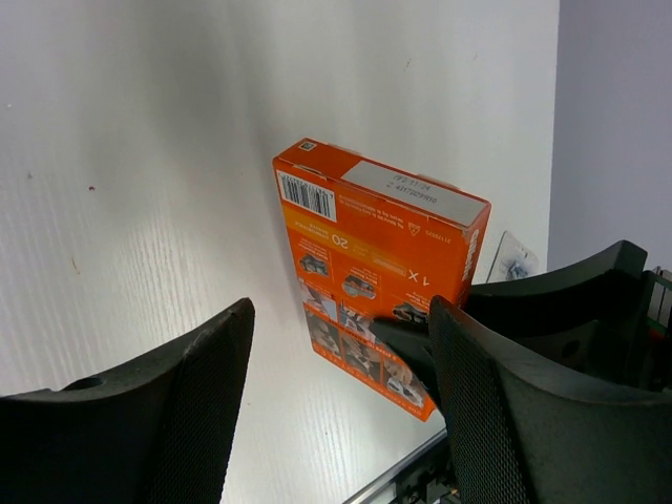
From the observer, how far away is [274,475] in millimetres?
359

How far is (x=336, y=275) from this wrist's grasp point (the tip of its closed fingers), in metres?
0.078

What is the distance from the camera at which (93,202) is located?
0.240 metres

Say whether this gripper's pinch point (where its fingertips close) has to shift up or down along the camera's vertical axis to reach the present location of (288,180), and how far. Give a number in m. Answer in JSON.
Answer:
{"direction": "up", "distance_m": 0.055}

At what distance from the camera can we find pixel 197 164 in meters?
0.274

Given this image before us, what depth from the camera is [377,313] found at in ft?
0.735

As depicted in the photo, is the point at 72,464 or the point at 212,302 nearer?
the point at 72,464

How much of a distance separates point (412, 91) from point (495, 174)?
168 millimetres

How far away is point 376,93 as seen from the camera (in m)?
0.358

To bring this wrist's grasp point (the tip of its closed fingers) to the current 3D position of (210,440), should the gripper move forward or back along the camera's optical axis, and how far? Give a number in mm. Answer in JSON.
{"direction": "back", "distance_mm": 49}

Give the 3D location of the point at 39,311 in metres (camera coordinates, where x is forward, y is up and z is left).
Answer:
(0.232, -0.033, 0.173)

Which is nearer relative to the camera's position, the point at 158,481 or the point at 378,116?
the point at 158,481

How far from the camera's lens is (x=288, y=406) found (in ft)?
1.167

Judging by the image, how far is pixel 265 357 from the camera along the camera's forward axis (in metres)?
0.332

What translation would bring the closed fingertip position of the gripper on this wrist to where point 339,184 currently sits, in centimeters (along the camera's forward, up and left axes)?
(3.2, 4.9, -0.1)

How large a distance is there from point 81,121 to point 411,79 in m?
0.274

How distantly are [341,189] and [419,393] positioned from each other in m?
0.139

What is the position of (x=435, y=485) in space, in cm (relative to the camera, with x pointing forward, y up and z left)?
(49.8, -28.3, -11.4)

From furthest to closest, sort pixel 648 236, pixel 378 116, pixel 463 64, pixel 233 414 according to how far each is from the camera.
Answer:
pixel 648 236
pixel 463 64
pixel 378 116
pixel 233 414

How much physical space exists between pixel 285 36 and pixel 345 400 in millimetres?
320

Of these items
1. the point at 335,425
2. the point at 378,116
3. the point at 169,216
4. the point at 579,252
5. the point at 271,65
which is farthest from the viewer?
the point at 579,252

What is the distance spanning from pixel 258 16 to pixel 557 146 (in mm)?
517

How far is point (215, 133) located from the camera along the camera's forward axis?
0.912 ft

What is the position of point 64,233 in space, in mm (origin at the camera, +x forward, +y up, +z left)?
(234, 11, 159)

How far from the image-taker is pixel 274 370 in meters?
0.340

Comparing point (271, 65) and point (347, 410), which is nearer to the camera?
point (271, 65)

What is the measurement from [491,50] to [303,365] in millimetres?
387
